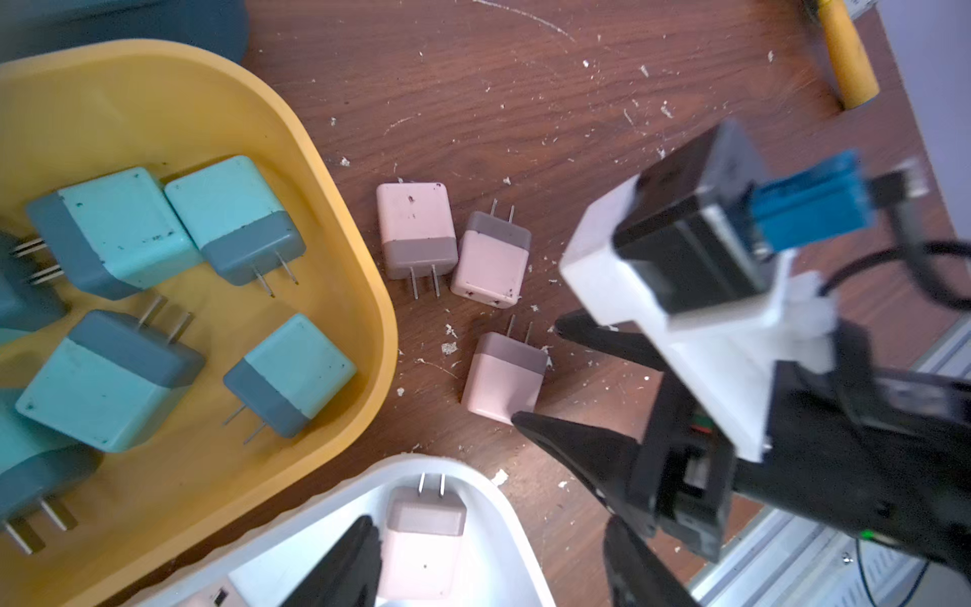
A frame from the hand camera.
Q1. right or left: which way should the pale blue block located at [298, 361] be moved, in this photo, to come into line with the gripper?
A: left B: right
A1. B

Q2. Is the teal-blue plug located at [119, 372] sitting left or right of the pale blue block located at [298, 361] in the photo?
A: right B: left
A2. B

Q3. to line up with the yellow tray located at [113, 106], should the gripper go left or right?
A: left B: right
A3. A

